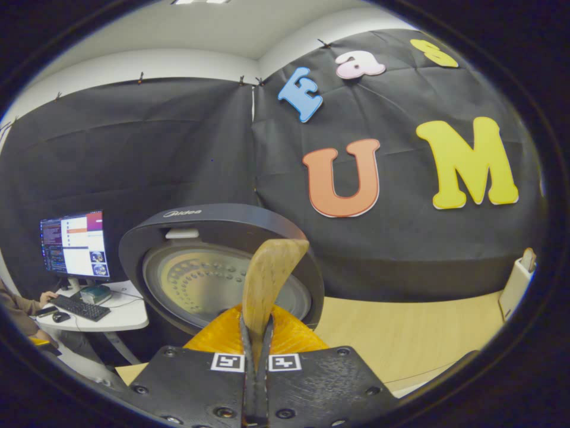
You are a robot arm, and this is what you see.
[INFO] the surface at (139, 318) depth (from camera): 438 mm
[INFO] viewer distance to the surface at (301, 108): 806 mm
[INFO] estimated 3D distance, the surface at (272, 251) to the surface at (294, 88): 1043 mm
[INFO] estimated depth of the surface at (298, 175): 853 mm
[INFO] less depth (the surface at (294, 88) vs the surface at (272, 251)): the surface at (272, 251)
